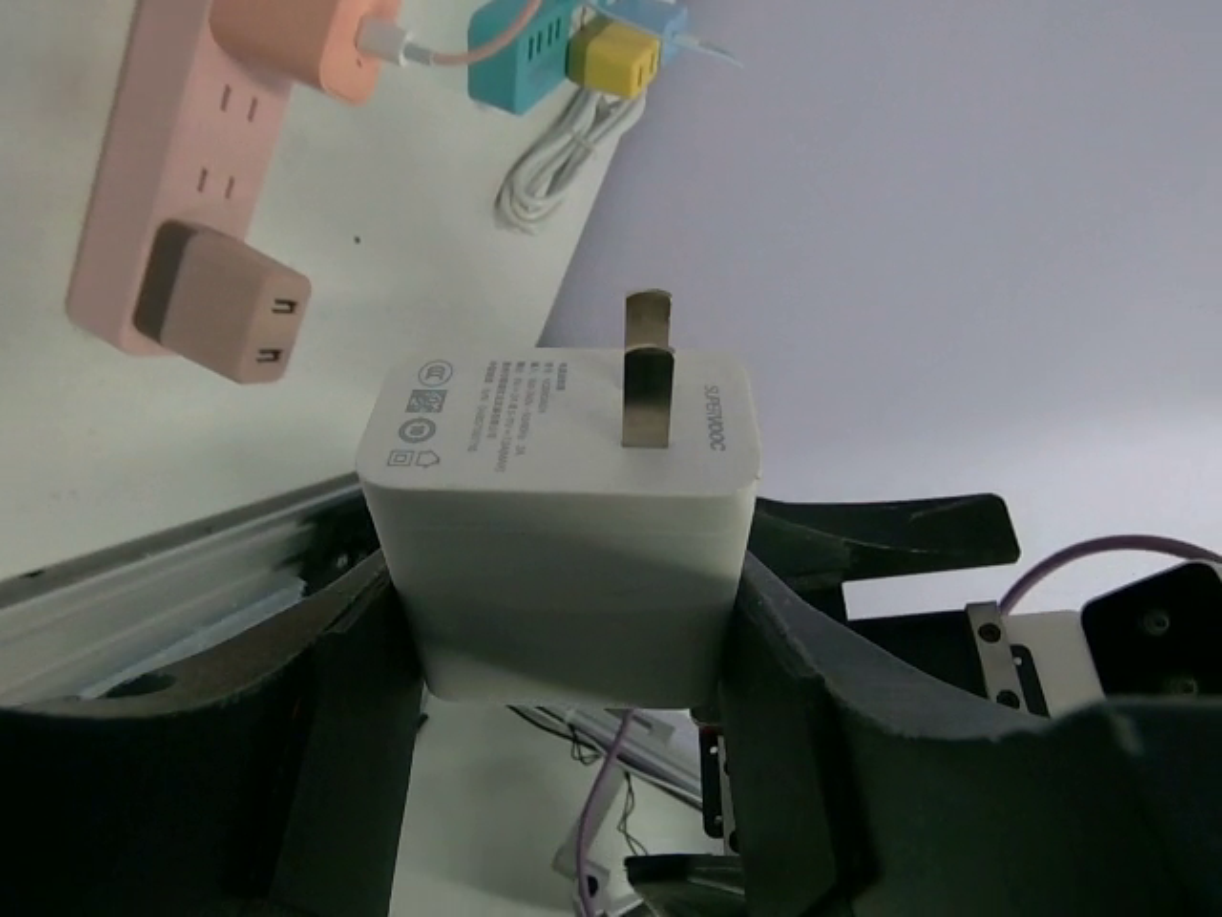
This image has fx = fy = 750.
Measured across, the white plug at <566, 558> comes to 5.4cm.
